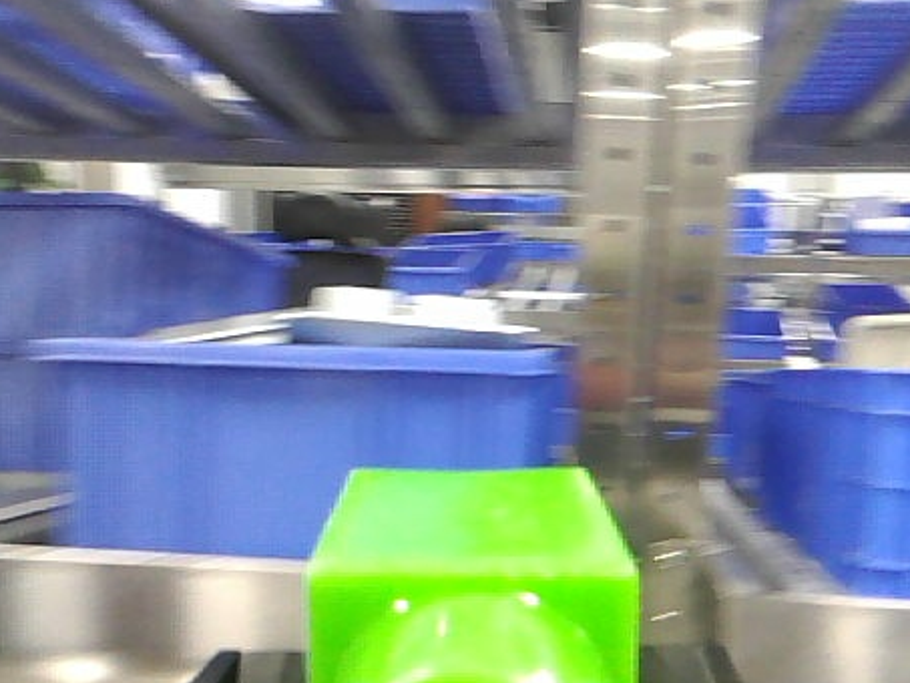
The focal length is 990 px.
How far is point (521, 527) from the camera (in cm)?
10.6
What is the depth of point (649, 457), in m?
0.73
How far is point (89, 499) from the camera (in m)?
0.68
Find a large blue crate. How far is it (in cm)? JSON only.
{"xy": [205, 446], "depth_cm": 71.1}
